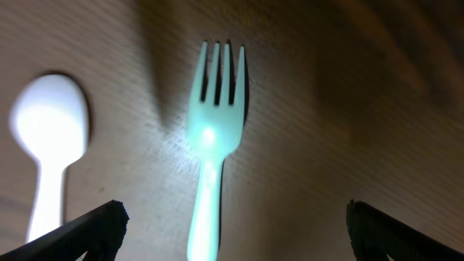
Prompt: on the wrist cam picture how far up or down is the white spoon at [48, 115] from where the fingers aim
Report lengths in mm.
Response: up by 27

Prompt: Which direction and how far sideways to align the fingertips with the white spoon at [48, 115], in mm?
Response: left by 93

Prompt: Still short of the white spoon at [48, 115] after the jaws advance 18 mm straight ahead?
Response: yes

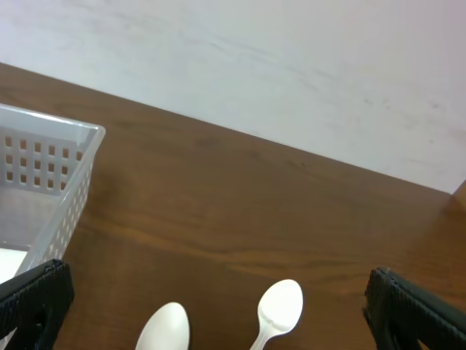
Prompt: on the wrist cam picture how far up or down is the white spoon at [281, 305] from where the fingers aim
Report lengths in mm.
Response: down by 164

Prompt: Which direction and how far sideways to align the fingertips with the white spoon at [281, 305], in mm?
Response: right by 60

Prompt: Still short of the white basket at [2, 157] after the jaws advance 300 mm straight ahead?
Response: no

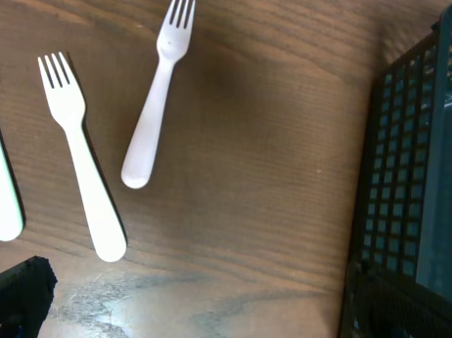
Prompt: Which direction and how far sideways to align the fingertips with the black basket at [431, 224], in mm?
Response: right by 139

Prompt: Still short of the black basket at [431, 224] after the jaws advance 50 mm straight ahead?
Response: yes

